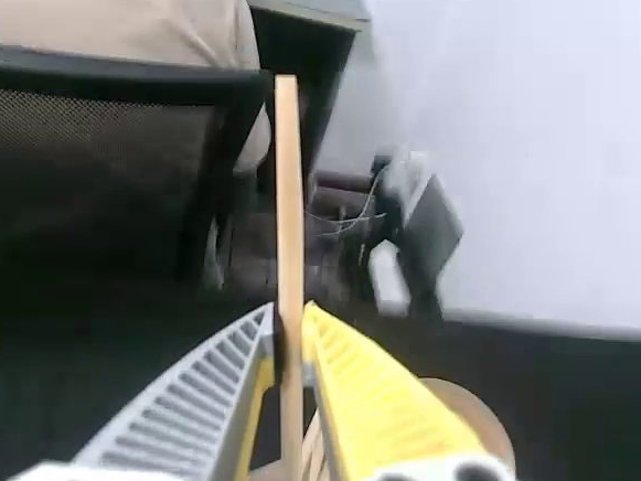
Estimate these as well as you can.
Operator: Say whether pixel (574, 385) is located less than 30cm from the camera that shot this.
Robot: No
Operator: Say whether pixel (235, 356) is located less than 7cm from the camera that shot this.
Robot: No
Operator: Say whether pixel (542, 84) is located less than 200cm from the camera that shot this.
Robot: Yes
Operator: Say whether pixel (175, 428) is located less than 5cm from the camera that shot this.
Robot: No
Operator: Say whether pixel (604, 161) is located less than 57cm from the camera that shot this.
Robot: No
